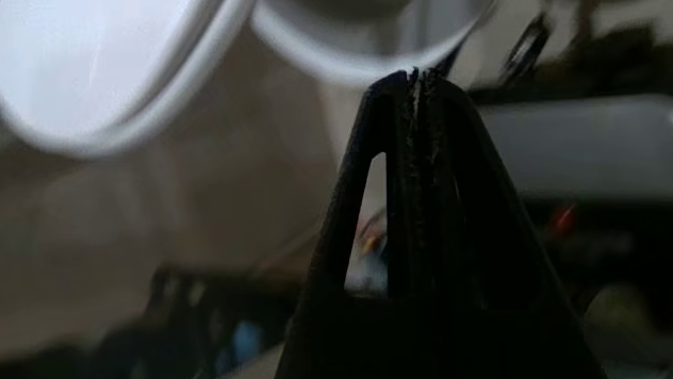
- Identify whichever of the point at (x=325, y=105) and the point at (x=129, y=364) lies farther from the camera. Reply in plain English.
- Of the point at (x=325, y=105) and the point at (x=129, y=364), the more distant from the viewpoint is the point at (x=325, y=105).
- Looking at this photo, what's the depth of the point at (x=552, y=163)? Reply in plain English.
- In this image, the depth of the point at (x=552, y=163) is roughly 24.6 in.
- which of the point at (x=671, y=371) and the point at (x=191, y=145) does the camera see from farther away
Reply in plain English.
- Of the point at (x=671, y=371) and the point at (x=191, y=145), the one with the larger depth is the point at (x=191, y=145).
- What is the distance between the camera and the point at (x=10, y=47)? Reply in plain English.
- Measured from the camera, the point at (x=10, y=47) is 15.3 in away.
